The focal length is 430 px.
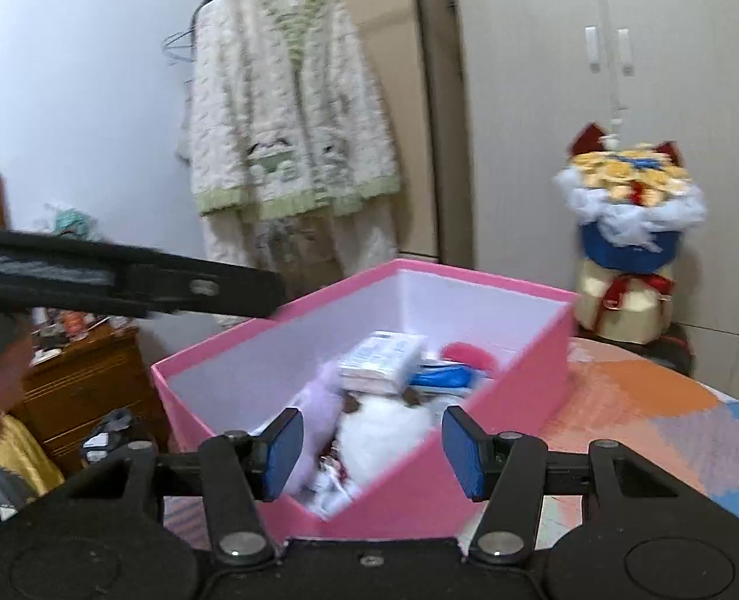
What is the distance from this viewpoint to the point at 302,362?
1.302 ft

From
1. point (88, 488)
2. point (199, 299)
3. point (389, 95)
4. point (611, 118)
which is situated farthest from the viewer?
point (389, 95)

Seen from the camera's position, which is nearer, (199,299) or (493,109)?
(199,299)

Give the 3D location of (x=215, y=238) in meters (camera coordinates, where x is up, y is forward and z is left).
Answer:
(0.152, 1.010, 0.371)

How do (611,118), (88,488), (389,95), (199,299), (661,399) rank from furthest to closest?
(389,95), (611,118), (661,399), (199,299), (88,488)

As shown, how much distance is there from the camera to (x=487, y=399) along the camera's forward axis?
0.784 ft

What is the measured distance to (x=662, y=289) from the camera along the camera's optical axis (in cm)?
64.5

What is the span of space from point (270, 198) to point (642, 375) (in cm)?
85.2

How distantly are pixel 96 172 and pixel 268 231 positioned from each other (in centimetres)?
66.4

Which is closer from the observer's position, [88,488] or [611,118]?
[88,488]

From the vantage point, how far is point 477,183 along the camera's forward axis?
1004 mm

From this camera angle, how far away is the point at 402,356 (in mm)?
305

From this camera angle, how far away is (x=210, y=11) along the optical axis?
834 millimetres

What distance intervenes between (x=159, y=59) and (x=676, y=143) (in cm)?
154.2

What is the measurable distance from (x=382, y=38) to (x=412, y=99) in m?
0.218

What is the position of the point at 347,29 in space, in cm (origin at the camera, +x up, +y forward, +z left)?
(73.1, 102.1, 6.0)

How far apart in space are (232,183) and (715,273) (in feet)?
3.518

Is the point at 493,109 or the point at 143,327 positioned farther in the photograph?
the point at 143,327

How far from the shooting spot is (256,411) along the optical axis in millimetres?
368

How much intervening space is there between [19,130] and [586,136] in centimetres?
154.9

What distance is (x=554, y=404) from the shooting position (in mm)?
352

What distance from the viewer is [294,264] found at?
1620 mm

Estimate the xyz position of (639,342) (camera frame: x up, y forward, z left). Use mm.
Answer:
(-73, 696, -497)
